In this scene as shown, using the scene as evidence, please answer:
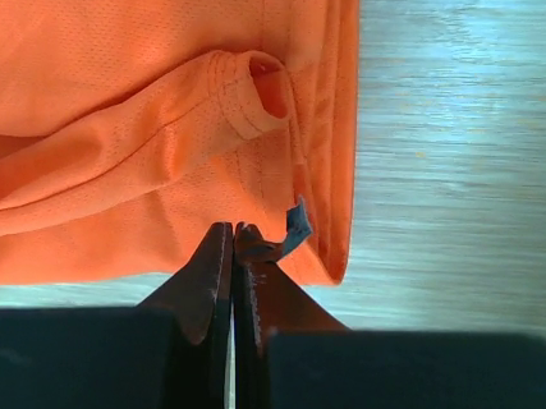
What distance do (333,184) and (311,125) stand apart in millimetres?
26

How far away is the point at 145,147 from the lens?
0.154m

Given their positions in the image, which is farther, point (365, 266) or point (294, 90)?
point (365, 266)

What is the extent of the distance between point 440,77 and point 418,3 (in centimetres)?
2.5

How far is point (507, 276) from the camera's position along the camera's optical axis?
205mm

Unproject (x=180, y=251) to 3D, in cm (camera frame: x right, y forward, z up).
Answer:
(-3.6, 19.2, -1.8)

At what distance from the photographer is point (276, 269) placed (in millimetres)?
106

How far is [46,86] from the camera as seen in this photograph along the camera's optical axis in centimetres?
15.4

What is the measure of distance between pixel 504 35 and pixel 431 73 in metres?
0.022

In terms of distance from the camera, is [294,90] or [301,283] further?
[301,283]

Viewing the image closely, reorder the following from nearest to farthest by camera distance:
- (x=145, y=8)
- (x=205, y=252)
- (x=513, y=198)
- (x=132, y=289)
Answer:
(x=205, y=252), (x=145, y=8), (x=513, y=198), (x=132, y=289)

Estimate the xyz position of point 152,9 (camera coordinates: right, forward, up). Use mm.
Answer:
(-34, 137, 55)

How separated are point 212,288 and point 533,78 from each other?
0.118 meters

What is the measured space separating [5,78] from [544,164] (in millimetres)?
179

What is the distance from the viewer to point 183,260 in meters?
0.195

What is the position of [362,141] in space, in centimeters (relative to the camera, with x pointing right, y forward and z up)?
(3.0, 17.0, 2.2)

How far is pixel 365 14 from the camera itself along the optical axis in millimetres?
142

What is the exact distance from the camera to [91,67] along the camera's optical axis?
148 millimetres

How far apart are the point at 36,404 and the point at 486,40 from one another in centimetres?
14.9

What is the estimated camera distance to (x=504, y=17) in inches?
5.50

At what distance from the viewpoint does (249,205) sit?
171 mm

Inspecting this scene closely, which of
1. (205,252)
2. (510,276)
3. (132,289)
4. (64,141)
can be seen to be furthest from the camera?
(132,289)

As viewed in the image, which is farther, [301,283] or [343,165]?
[301,283]
